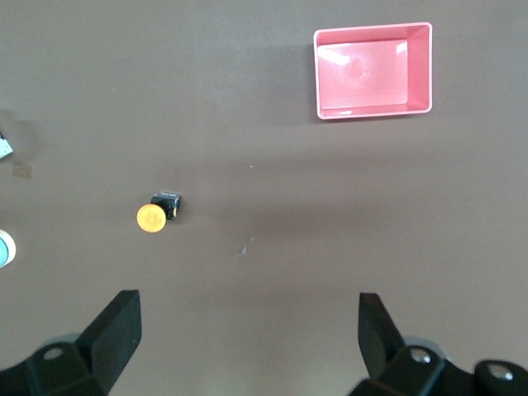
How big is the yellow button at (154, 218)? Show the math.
True size ≈ 4.0 cm
Edge pixels: (136, 218), (165, 218)
Apparent size = 165 - 136 = 29 px
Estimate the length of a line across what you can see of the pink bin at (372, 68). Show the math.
True size ≈ 15.3 cm
Edge pixels: (315, 74), (430, 67)
Apparent size = √((430 - 315)² + (74 - 67)²) = 115 px
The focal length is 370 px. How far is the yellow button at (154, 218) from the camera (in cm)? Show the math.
Distance from the camera = focal length × true size / apparent size = 370 × 4.0 / 29 = 51.0 cm
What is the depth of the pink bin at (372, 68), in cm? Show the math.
Distance from the camera = focal length × true size / apparent size = 370 × 15.3 / 115 = 49.2 cm
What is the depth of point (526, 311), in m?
0.594
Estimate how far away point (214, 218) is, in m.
0.576
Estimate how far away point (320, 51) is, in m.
0.524
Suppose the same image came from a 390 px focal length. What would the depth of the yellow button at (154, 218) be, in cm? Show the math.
Distance from the camera = focal length × true size / apparent size = 390 × 4.0 / 29 = 53.8 cm
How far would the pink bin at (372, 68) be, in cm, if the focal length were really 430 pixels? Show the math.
Distance from the camera = focal length × true size / apparent size = 430 × 15.3 / 115 = 57.2 cm
